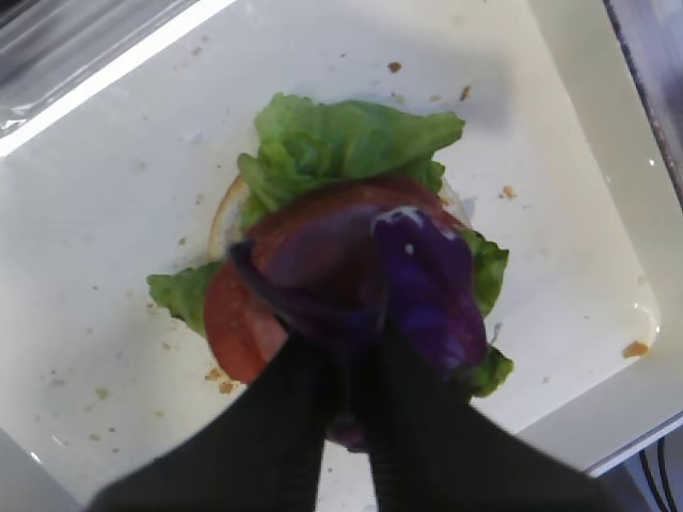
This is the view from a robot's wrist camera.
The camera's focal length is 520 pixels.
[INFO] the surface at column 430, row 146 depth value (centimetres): 15.5
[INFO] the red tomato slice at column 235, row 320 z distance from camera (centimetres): 14.9
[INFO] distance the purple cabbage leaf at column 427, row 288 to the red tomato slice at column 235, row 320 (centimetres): 6.4
